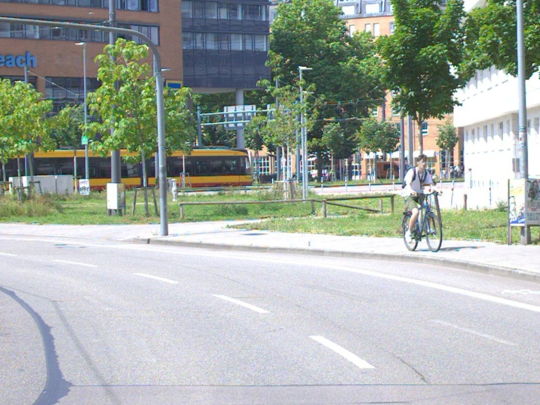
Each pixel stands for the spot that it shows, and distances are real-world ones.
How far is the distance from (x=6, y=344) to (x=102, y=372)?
2.63m

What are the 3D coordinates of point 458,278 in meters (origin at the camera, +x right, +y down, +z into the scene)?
(2.98, 1.20, 27.14)

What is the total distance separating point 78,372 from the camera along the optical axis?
14357 millimetres

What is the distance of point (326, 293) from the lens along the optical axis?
79.8 ft

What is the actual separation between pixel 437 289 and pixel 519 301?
2.22 m

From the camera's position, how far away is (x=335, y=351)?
16154mm

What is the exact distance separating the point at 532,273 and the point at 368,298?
167 inches

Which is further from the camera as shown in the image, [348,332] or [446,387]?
[348,332]

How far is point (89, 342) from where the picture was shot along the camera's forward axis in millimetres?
17069

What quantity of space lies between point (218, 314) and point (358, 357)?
516cm

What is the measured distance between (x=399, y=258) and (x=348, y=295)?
28.6 ft

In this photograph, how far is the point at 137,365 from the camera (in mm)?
14915

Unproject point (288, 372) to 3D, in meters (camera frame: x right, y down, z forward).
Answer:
(0.15, 1.41, 14.41)

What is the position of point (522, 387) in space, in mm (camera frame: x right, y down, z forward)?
(1952, 1420, 13253)

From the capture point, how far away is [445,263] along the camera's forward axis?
3004 centimetres

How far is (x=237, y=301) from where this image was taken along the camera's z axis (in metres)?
22.6

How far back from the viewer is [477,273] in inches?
1129

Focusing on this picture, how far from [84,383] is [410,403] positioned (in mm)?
2767

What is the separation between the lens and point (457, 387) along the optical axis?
13.3 meters
